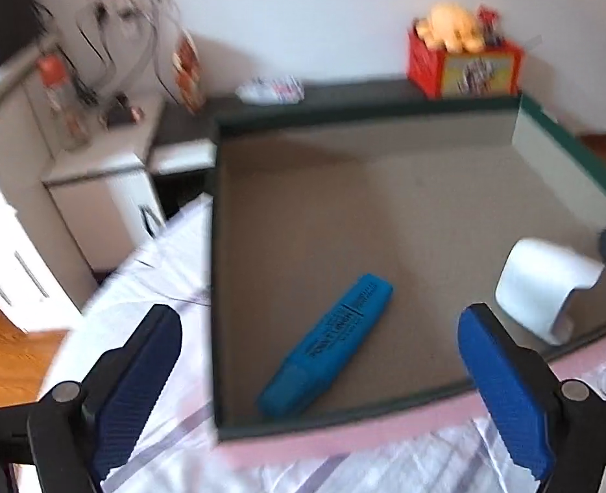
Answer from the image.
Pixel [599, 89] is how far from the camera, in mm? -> Around 1377 millimetres.
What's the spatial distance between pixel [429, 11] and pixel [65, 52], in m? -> Around 1.180 metres.
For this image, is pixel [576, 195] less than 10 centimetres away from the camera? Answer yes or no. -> No.
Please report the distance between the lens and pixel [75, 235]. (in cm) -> Around 102.0 centimetres.
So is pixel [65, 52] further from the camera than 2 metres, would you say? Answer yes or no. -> No.
